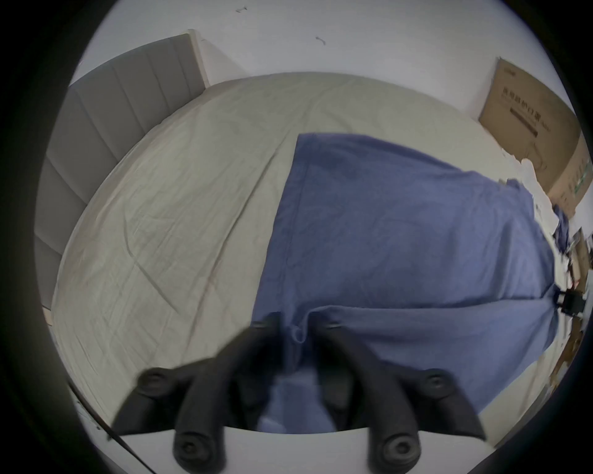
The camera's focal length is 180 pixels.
Find the depth of point (289, 147). Use cm.
~21.8 centimeters

Depth to point (421, 298), please. Use cm.
~12.1 centimeters

whats closer to the camera point (260, 339) or point (248, 201)
Point (260, 339)

What's nearer the camera in this picture, point (224, 303) or point (350, 222)?
Point (224, 303)

Please give distance of point (421, 298) from point (260, 339). Use cm.
~13.4 centimeters

Need depth of point (437, 269) from the camera. Use cm.
~13.2 centimeters

